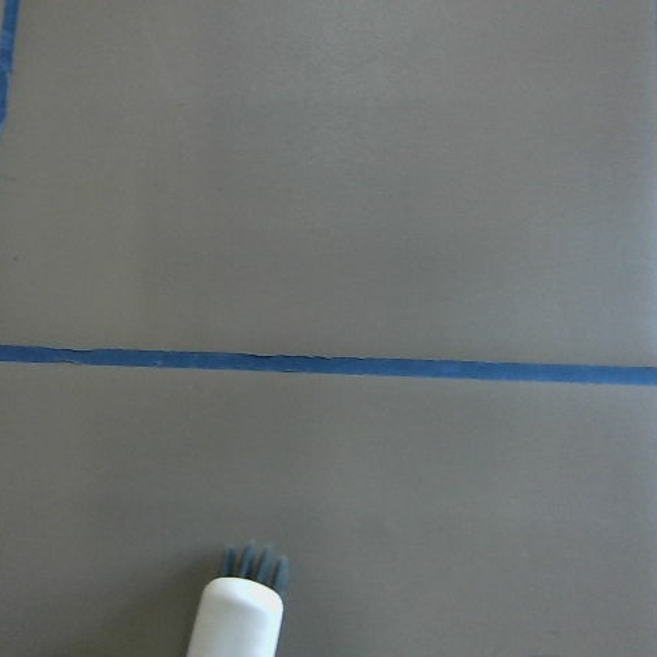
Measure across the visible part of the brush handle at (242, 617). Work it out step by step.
Real span ≈ 4.1 cm
Opposite edges: (196, 617), (281, 617)
Span in pixels = 281 − 196 = 85 px
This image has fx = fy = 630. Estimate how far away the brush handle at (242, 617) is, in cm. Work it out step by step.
Depth = focal length × real span / span in pixels = 630 × 4.1 / 85 = 30.4 cm
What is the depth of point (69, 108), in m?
0.39
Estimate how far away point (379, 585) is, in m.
0.35
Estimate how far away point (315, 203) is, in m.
0.37
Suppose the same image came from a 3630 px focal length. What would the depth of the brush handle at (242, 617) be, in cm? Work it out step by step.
Depth = focal length × real span / span in pixels = 3630 × 4.1 / 85 = 175.1 cm
